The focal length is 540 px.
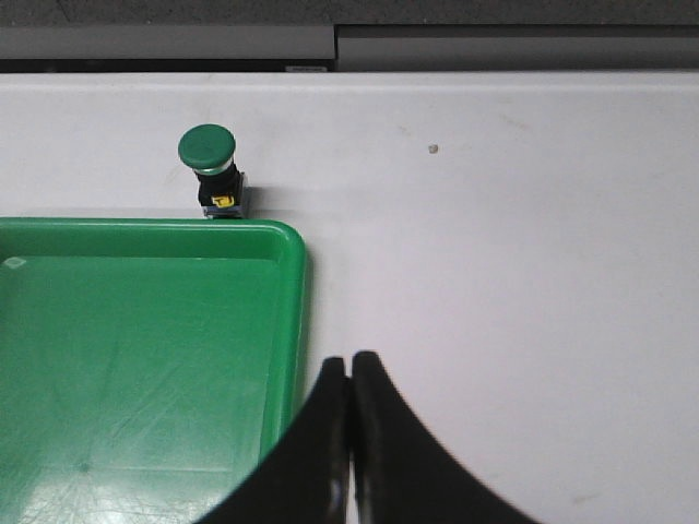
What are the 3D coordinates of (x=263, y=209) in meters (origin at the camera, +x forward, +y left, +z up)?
(0.429, 0.066, 0.032)

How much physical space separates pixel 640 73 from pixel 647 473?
35.2 cm

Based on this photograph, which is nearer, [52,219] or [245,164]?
[52,219]

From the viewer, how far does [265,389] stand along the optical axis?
0.353m

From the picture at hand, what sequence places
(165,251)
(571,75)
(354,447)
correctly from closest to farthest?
1. (354,447)
2. (165,251)
3. (571,75)

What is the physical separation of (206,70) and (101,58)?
9.7 centimetres

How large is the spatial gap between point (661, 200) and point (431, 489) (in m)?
0.437

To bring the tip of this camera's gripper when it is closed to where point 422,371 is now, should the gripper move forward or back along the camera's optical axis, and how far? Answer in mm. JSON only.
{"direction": "forward", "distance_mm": 243}

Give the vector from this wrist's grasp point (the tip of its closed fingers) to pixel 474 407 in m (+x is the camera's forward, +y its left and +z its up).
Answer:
(0.230, -0.080, -0.070)

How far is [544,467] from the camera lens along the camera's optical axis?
328mm

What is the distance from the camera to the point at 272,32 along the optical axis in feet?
1.579

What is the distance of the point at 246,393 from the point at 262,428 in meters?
0.028

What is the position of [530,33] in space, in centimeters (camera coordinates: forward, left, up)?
(47.6, -16.2, 19.0)

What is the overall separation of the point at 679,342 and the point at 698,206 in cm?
12.1

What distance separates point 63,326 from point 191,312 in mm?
88

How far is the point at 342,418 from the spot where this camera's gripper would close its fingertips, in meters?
0.031

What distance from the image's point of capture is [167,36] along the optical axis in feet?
1.592

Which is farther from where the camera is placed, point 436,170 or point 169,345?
point 436,170

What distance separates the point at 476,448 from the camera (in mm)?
334

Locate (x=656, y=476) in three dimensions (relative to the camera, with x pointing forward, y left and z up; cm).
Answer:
(32.4, -18.6, -13.6)

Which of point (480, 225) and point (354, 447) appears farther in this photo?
point (480, 225)

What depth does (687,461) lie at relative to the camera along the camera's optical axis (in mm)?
328

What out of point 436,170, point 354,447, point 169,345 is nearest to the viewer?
point 354,447

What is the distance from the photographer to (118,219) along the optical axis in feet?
1.289

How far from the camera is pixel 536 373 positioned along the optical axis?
35.8cm

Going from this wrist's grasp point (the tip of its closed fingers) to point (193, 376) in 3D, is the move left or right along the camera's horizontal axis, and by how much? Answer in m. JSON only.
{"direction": "left", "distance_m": 0.104}

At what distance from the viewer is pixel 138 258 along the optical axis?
1.331 feet
